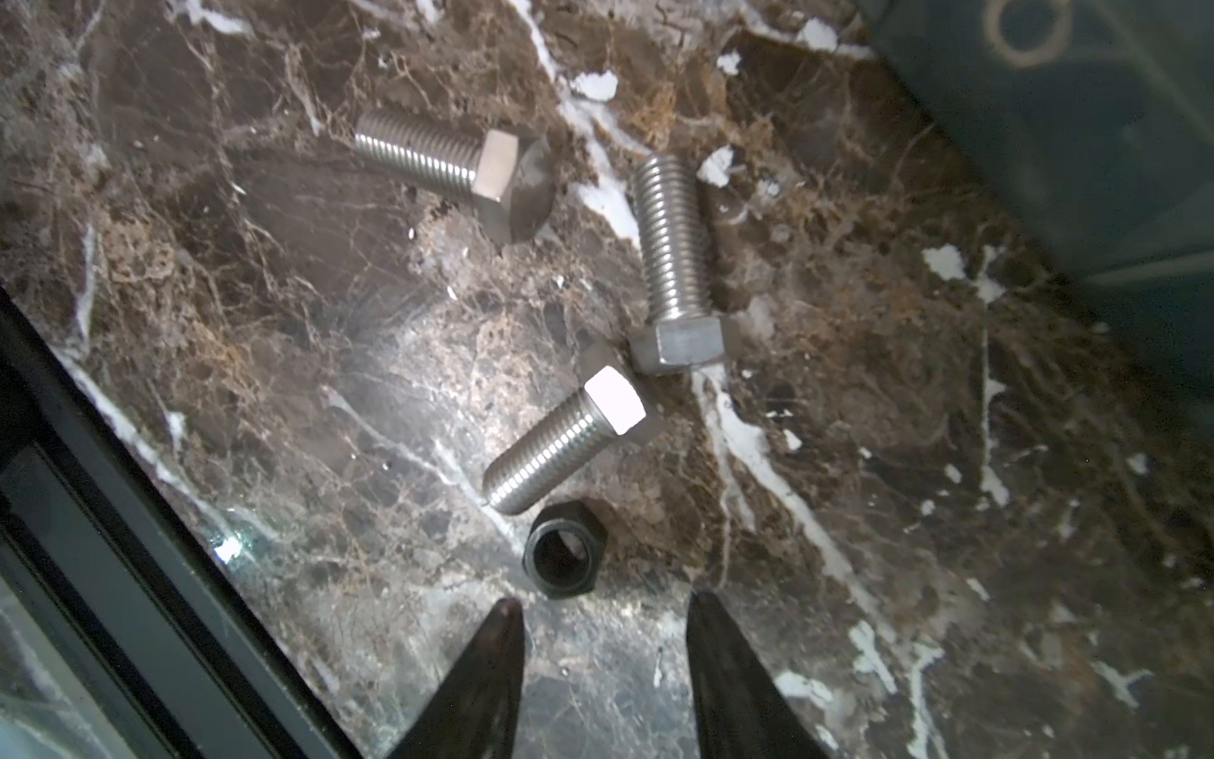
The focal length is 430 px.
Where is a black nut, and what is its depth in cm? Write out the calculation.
Position in the image: (564, 558)
Endpoints: (527, 538), (602, 560)
Apparent size = √((602 − 527)² + (560 − 538)²) = 78 px
Real size ≈ 2.0 cm
Distance from the camera = focal length × real size ÷ apparent size = 430 × 2.0 ÷ 78 = 11.0 cm
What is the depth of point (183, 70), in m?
0.13
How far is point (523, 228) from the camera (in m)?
0.11
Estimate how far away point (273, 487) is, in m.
0.13
